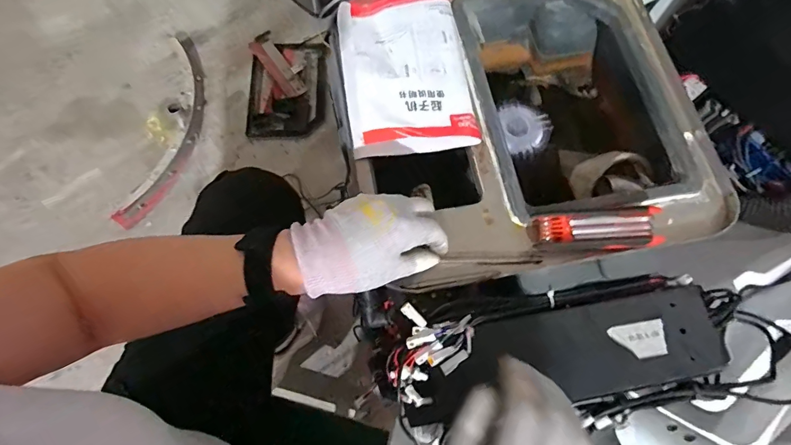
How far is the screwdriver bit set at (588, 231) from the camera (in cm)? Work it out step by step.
Endpoints: (529, 237), (652, 225)
Real size: about 12.1 cm
Size in the image = sqrt((652 - 529)^2 + (237 - 225)^2) = 124 px
Focal length: about 430 px
Depth = focal length * real size / size in the image = 430 * 12.1 / 124 = 42.0 cm
